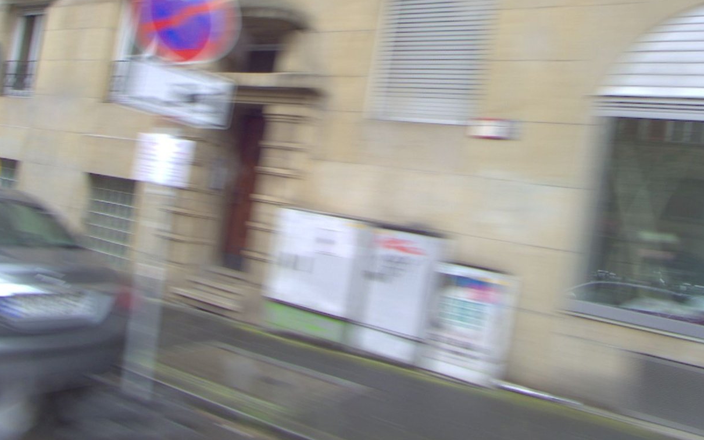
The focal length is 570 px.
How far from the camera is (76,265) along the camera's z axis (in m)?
3.65

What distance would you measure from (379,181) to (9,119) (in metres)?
8.03

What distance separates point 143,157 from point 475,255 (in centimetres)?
538

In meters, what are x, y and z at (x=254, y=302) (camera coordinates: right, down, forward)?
(-1.23, 1.00, 7.19)

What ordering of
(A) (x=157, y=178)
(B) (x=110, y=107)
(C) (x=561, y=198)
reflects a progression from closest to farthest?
(C) (x=561, y=198), (A) (x=157, y=178), (B) (x=110, y=107)

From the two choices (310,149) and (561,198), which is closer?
(561,198)

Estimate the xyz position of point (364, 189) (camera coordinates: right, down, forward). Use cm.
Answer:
(14, -35, 681)

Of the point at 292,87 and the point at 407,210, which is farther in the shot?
the point at 292,87

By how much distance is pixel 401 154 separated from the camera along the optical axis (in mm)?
6579

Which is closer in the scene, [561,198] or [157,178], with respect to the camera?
[561,198]

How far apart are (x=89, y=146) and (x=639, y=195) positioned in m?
8.12

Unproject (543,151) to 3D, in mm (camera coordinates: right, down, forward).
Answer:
(1910, -658, 5805)

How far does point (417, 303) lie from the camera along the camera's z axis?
5921 millimetres

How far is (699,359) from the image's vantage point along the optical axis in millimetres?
4999

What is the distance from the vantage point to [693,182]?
556cm

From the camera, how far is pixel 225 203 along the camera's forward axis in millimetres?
8491

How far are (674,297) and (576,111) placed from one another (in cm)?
190

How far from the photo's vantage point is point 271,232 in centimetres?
720

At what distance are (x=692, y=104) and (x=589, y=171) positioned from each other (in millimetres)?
997

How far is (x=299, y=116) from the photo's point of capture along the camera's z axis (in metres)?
7.14

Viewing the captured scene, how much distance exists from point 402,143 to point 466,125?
2.42ft

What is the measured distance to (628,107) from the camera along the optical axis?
547cm

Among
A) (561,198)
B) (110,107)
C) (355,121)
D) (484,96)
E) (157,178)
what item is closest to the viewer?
(561,198)
